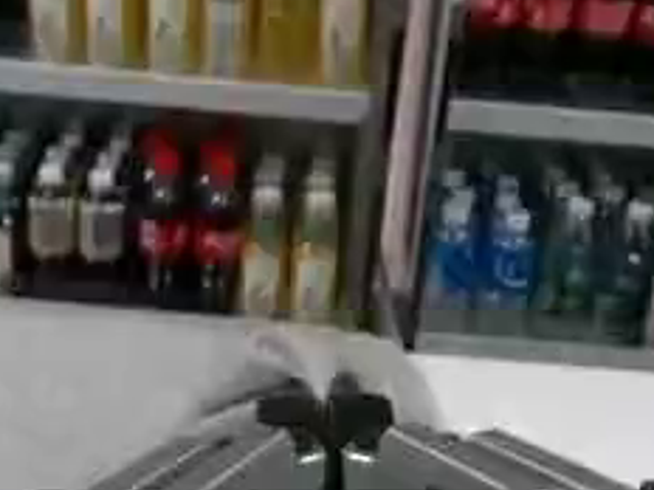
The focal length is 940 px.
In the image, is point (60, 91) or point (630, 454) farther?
point (60, 91)

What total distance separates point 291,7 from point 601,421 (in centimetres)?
82.6

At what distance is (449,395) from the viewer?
43.9cm

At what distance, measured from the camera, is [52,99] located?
140.5cm

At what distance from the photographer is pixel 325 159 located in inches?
53.75

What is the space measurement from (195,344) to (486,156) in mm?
1009

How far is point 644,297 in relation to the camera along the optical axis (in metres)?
1.30

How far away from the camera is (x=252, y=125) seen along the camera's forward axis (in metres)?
1.37

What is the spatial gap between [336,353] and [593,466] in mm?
127

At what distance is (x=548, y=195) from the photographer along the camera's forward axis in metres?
1.31

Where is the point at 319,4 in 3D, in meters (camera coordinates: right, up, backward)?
(-0.010, 0.298, -1.147)

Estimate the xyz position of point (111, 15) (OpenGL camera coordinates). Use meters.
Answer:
(-0.268, 0.285, -1.140)

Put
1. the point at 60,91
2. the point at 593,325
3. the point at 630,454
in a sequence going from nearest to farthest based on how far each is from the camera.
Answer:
the point at 630,454, the point at 60,91, the point at 593,325

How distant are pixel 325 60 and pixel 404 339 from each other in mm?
363

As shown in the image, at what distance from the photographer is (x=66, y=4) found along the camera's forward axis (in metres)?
1.13

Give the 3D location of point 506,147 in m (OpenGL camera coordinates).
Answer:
(0.266, 0.146, -1.399)

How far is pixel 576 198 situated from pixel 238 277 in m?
0.47

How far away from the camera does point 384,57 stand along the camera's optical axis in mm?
1080

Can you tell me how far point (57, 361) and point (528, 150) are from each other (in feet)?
3.52

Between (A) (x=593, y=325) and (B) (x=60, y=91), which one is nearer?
(B) (x=60, y=91)

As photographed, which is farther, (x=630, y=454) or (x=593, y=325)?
(x=593, y=325)

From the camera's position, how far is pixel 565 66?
1194 millimetres

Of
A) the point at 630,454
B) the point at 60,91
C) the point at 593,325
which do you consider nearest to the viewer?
the point at 630,454
